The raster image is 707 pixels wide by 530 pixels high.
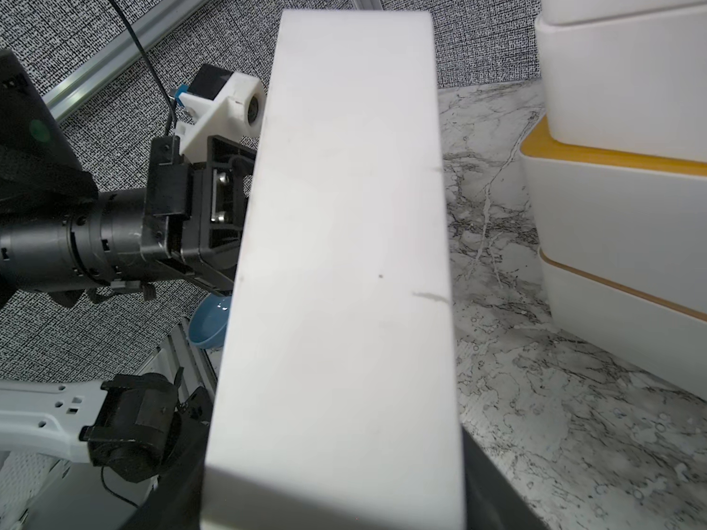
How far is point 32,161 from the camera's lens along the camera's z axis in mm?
147

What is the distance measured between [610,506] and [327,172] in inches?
11.62

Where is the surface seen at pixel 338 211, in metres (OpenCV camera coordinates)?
(-0.004, -0.014, 0.088)

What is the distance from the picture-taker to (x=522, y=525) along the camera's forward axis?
0.069 m

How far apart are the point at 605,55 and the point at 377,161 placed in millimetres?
118

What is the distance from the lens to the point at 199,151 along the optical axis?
19.4cm

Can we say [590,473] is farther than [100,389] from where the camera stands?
No

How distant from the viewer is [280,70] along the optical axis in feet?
0.336

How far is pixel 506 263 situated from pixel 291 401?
37.1 cm

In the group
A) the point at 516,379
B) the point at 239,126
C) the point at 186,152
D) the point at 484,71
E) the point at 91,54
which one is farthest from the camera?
the point at 484,71

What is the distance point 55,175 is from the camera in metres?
0.157

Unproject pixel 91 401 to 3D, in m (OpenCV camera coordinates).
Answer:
(-0.274, 0.132, 0.319)

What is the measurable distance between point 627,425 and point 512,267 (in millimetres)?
169

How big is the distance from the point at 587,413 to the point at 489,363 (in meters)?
0.081

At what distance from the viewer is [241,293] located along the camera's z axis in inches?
3.16

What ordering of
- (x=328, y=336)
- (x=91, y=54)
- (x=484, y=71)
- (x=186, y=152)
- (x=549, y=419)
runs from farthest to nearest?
(x=484, y=71), (x=91, y=54), (x=549, y=419), (x=186, y=152), (x=328, y=336)

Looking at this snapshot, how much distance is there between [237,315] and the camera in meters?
0.079

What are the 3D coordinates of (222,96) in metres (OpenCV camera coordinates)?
(-0.088, -0.106, 0.205)

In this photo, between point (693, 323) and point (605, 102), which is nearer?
point (605, 102)

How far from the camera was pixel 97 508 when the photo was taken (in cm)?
46.0

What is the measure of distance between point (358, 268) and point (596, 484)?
0.911 ft

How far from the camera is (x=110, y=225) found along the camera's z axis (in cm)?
16.8
